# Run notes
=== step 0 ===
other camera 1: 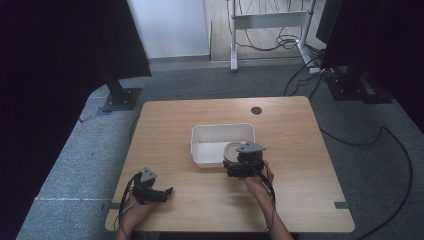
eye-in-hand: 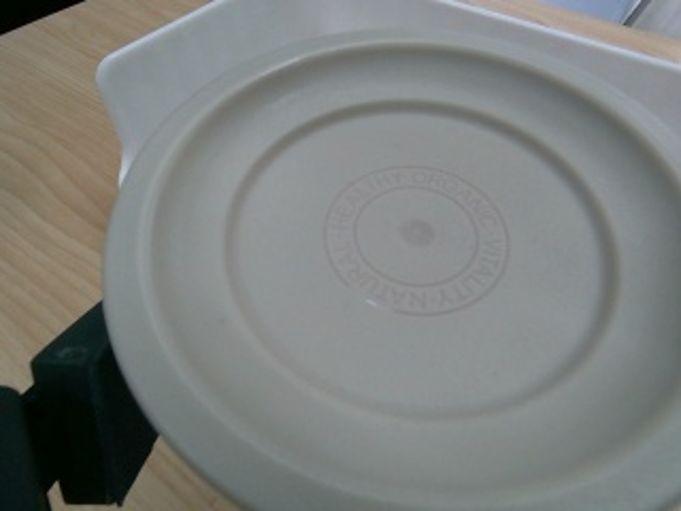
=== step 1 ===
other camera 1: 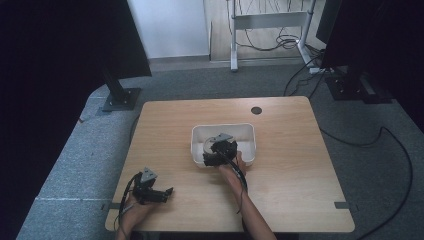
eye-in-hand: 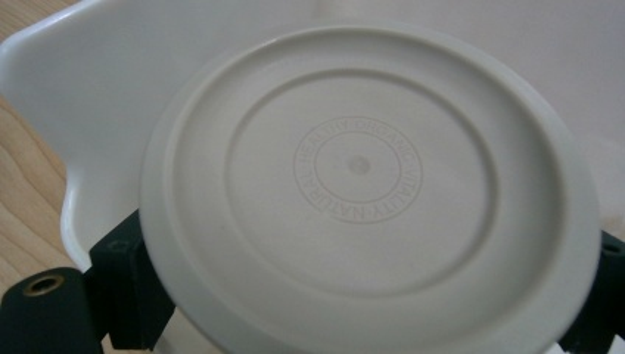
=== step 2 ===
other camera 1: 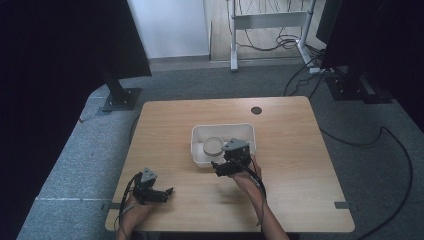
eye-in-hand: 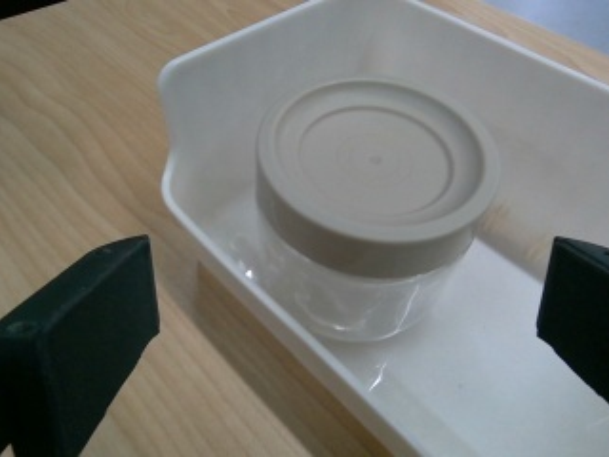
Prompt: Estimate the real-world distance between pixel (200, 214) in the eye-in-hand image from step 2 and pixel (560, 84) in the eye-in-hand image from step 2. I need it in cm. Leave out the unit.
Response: 16.9

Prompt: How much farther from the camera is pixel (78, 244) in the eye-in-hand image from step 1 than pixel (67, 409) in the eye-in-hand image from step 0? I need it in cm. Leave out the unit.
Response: 2.1

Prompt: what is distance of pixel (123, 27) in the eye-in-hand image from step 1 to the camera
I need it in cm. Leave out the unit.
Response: 9.0

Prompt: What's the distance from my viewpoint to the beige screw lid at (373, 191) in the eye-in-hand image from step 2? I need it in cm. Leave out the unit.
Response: 12.8

